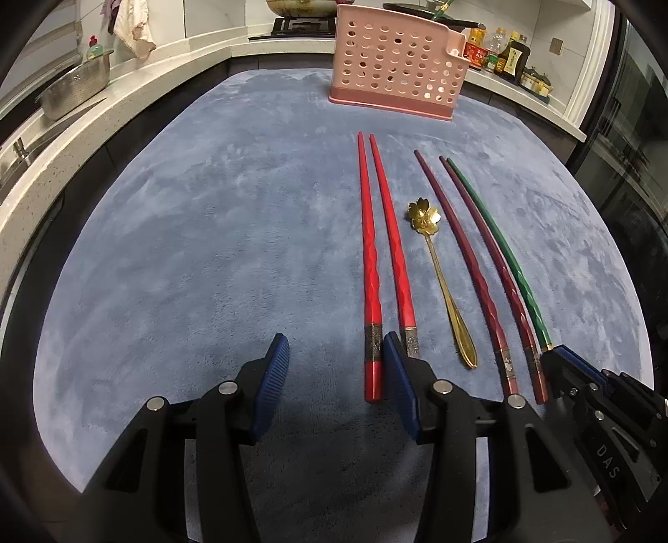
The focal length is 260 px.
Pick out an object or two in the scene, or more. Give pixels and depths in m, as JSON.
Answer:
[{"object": "blue cloth", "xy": [188, 251], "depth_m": 0.148}, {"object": "red chopsticks", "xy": [370, 259], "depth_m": 0.152}]

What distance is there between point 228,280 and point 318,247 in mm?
58

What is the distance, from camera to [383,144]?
234 mm

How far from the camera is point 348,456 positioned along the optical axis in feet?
0.315

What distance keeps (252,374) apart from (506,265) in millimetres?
182

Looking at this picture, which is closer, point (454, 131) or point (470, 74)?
point (454, 131)

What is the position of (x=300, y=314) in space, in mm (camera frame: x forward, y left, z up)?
(133, 18, -23)

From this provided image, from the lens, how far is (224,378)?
0.111 metres

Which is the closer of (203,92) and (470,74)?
(203,92)

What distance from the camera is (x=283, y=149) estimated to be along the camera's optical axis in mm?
215

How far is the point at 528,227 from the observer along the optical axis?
0.192m

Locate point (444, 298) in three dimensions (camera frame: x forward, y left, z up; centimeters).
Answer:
(14.5, -6.6, -1.6)

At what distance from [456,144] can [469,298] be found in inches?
8.41

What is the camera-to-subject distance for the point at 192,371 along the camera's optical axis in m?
0.110

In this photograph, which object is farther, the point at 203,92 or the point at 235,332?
the point at 203,92

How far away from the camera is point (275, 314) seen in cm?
13.2

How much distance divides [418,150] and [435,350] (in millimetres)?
204

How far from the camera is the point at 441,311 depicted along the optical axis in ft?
0.458
